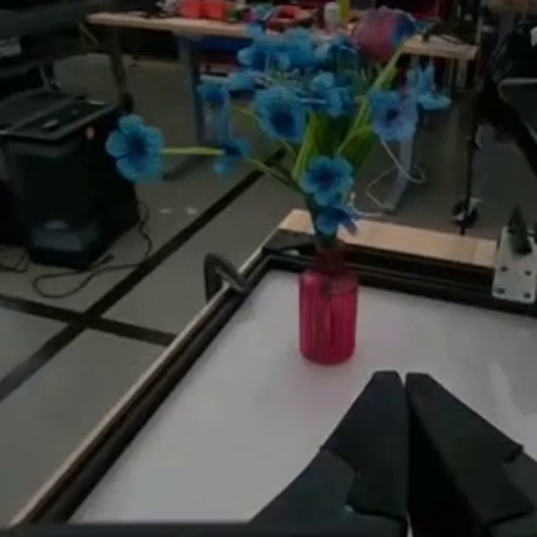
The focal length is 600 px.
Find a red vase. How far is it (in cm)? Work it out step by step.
Position in the image: (327, 285)
Edges: (300, 304), (355, 304)
Size in the image = 355 - 300 = 55 px
Physical size ≈ 5.6 cm
Depth = focal length · physical size / size in the image = 600 · 5.6 / 55 = 61.1 cm
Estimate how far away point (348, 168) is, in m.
0.421
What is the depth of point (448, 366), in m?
0.634
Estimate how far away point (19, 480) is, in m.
1.516
